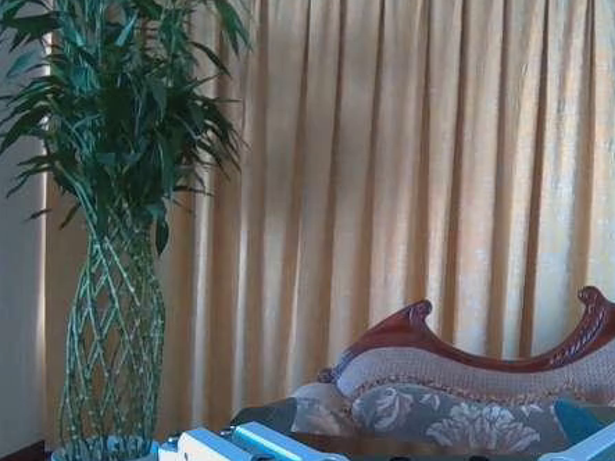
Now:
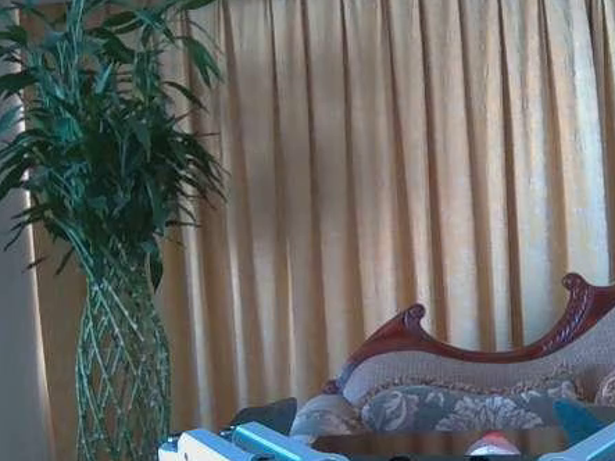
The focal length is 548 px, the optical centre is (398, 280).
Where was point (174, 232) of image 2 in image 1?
[185, 198]
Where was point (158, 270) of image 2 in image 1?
[164, 235]
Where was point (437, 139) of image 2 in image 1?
[466, 132]
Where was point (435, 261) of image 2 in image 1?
[449, 258]
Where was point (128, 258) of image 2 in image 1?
[133, 220]
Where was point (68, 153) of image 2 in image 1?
[81, 104]
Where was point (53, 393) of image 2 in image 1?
[49, 348]
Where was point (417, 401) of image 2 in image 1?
[411, 402]
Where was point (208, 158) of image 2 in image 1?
[227, 126]
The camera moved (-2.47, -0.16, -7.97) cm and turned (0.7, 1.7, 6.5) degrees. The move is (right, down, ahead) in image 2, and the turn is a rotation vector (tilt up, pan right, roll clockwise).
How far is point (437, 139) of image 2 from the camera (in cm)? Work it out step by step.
Same point in image 1: (466, 132)
Lens distortion: small
With the camera's turn undone = (466, 132) rotated by (-0.7, -1.7, -6.5) degrees = (433, 134)
Parallax in y = 134 - 139 = -5 px, too small to triangulate
Depth ~ 246.0 cm
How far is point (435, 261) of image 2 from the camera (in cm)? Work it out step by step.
Same point in image 1: (449, 258)
Lens distortion: small
With the camera's turn undone = (449, 258) rotated by (-0.7, -1.7, -6.5) degrees = (430, 260)
Parallax in x = 430 - 435 = -5 px, too small to triangulate
Depth ~ 248.6 cm
